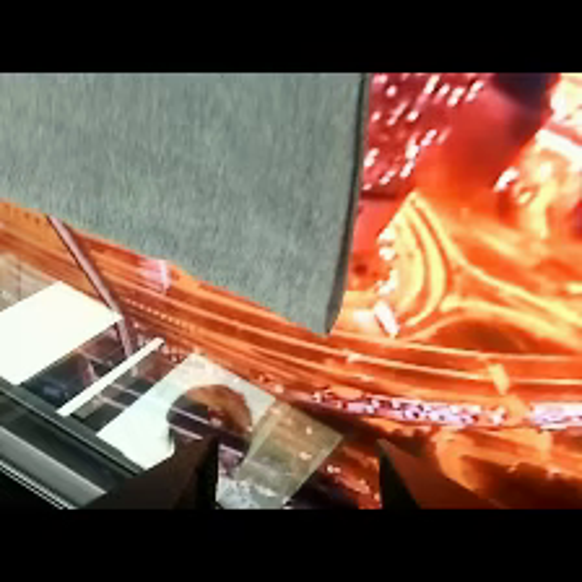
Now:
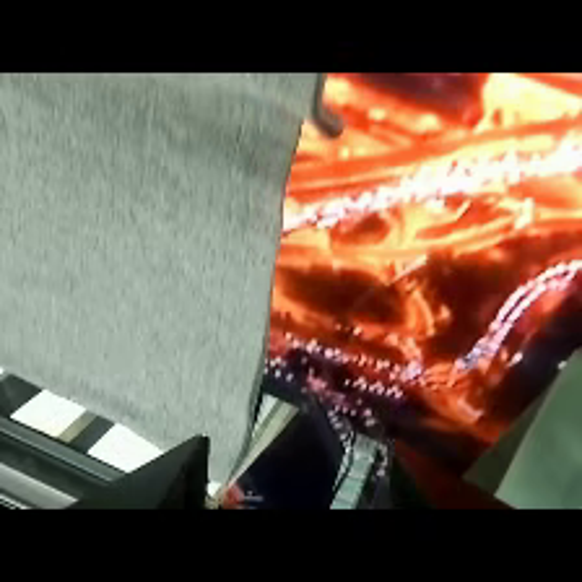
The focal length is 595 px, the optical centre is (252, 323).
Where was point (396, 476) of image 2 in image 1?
on the gripper
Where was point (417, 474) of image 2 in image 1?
on the gripper
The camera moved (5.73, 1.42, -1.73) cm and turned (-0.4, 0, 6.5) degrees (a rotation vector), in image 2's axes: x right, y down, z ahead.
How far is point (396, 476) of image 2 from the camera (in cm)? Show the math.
Match in image 1: it moves with the camera, so can't triangulate
Depth by eye ≈ 14.6 cm
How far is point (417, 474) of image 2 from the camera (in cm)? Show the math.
Match in image 1: it moves with the camera, so can't triangulate
Depth by eye ≈ 13.4 cm
